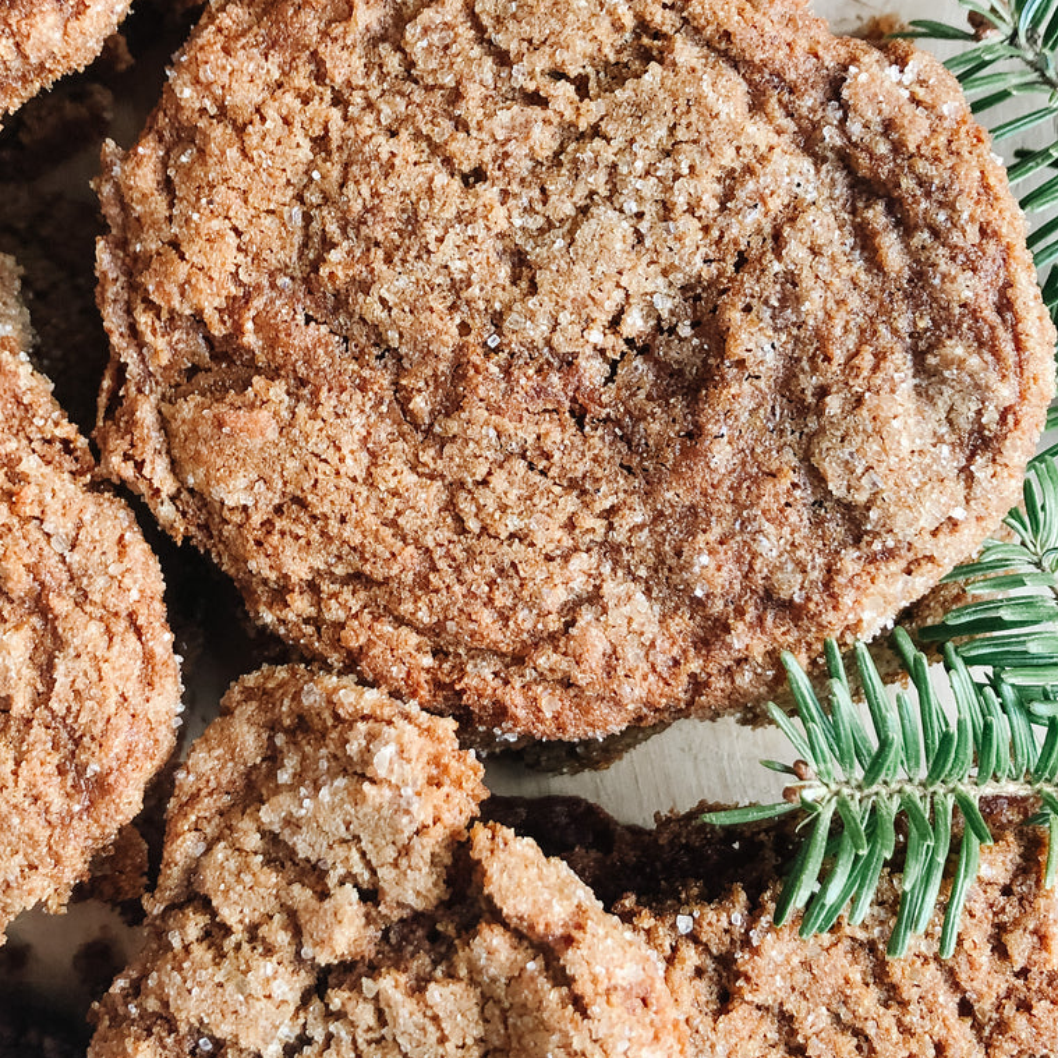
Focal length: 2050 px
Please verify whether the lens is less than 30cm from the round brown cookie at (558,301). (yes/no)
Yes

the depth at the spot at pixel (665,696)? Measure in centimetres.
~18.3cm

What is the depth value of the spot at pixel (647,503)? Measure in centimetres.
~18.0cm

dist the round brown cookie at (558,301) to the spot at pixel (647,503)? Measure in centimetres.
~1.9cm

